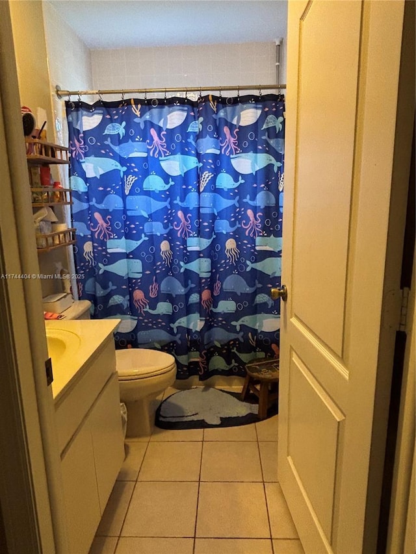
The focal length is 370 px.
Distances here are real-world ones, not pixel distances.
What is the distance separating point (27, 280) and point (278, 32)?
102 inches

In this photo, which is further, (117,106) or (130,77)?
(130,77)

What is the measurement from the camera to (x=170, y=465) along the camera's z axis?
1.97 meters

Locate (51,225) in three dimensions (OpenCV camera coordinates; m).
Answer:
(-0.88, -0.29, 2.09)

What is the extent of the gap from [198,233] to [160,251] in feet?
0.93

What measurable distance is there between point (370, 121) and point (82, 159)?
6.56ft

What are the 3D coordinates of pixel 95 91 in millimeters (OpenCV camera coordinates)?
(-704, -1167, 2328)

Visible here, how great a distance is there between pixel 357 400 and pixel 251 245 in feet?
5.38

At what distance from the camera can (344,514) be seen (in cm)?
104

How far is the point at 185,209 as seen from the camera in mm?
2453

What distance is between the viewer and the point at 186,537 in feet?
5.08

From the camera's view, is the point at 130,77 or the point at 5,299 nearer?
the point at 5,299

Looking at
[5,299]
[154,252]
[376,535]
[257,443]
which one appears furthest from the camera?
[154,252]

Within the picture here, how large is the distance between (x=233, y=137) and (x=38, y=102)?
3.77 ft

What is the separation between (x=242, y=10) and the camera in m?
2.26

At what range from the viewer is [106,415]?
5.13ft

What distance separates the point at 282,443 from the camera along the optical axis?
5.45 feet

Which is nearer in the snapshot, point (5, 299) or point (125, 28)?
point (5, 299)

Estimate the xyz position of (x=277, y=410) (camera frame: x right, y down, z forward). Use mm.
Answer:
(450, 866, 2410)

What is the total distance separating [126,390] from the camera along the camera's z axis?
2.06 meters

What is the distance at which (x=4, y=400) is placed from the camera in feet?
2.62

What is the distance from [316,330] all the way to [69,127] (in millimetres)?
2024

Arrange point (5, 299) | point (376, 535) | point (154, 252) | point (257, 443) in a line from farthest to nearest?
point (154, 252) → point (257, 443) → point (376, 535) → point (5, 299)
